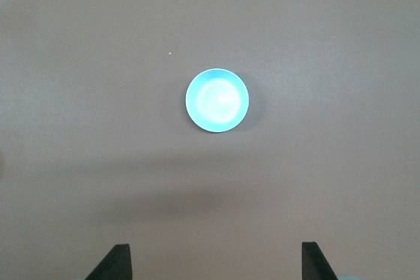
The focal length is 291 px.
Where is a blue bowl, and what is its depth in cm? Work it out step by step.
Location: (217, 100)
Edge pixels: (217, 68), (217, 132)
Size in pixels = 132 - 68 = 64 px
Actual size ≈ 12.4 cm
Distance from the camera = focal length * actual size / size in pixels = 291 * 12.4 / 64 = 56.4 cm
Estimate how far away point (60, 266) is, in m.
0.630
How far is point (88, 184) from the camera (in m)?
0.611
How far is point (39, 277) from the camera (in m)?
0.633
